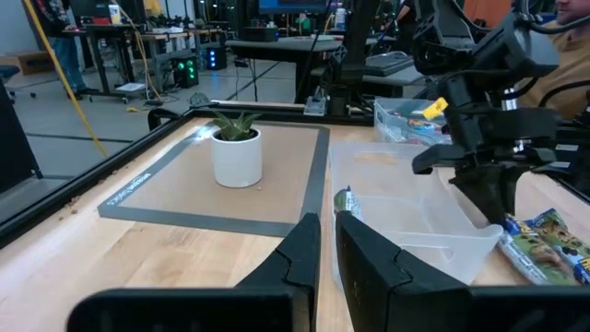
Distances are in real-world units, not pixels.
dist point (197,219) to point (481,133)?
36.1 cm
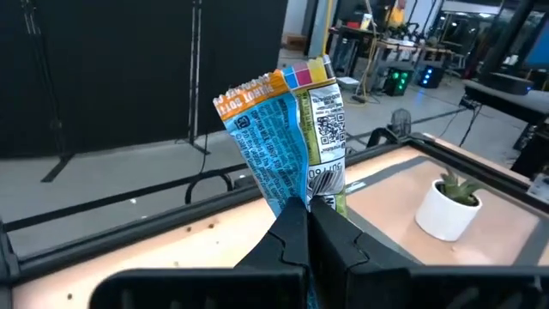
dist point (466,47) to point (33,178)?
579.7 cm
